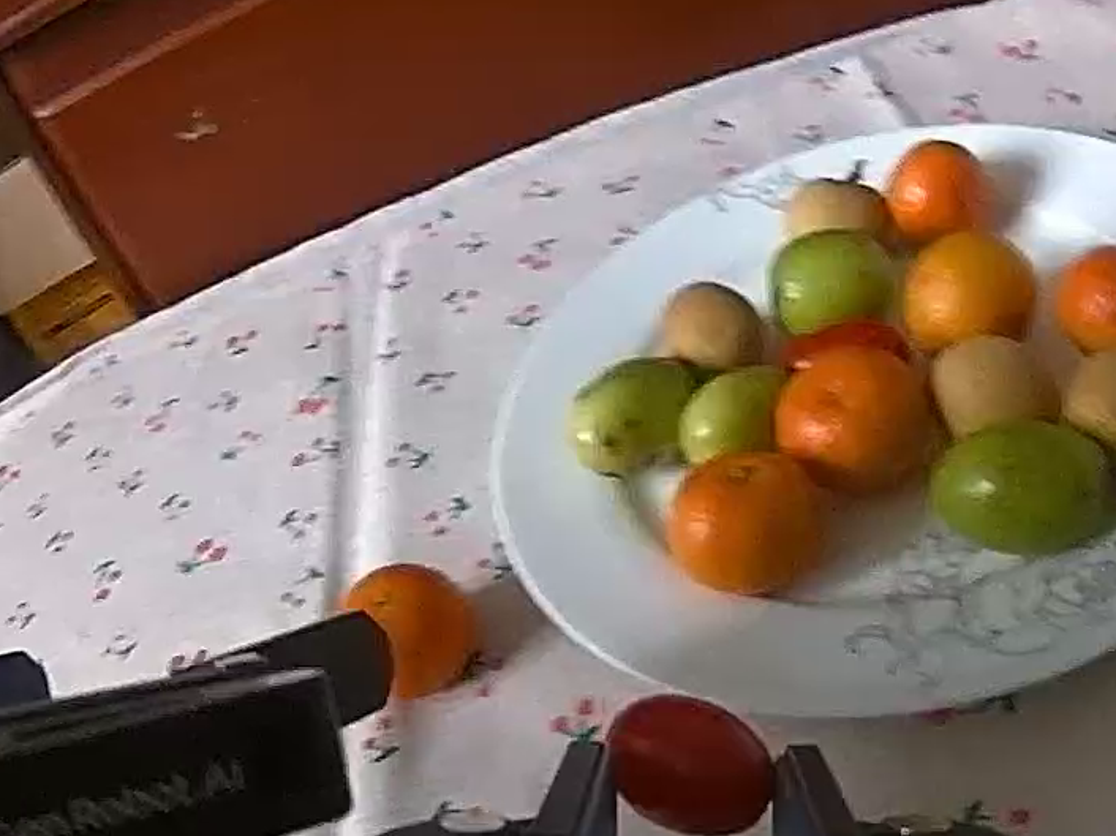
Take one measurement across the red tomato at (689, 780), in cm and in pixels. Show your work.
Real size ≈ 1.7 cm
Edges: (689, 697), (689, 833)
Apparent size = 833 - 697 = 136 px
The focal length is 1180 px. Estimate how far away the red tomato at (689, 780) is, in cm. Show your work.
Distance = focal length × real size / apparent size = 1180 × 1.7 / 136 = 14.8 cm
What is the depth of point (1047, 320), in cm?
27.3
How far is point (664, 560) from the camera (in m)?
0.263
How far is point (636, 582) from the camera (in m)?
0.260
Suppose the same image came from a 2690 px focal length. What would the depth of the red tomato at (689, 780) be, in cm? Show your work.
Distance = focal length × real size / apparent size = 2690 × 1.7 / 136 = 33.6 cm
